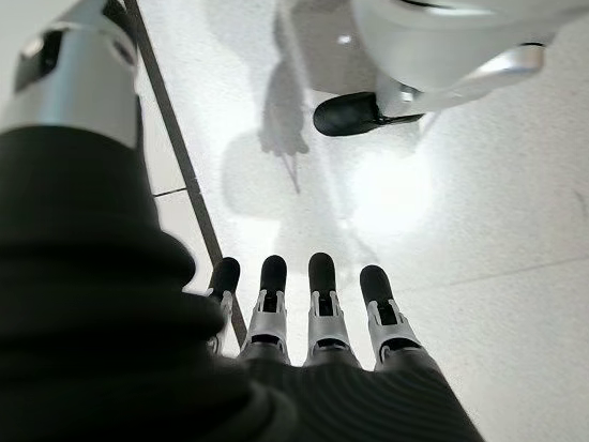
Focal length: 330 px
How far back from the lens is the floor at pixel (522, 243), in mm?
563 millimeters
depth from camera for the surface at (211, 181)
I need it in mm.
593 millimeters
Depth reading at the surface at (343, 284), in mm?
589 millimeters
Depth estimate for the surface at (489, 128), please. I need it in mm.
556 millimeters
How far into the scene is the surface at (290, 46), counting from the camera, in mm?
564 millimeters
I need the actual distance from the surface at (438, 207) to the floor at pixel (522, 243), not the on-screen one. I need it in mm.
139 millimeters
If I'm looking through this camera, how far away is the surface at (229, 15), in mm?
566 millimeters
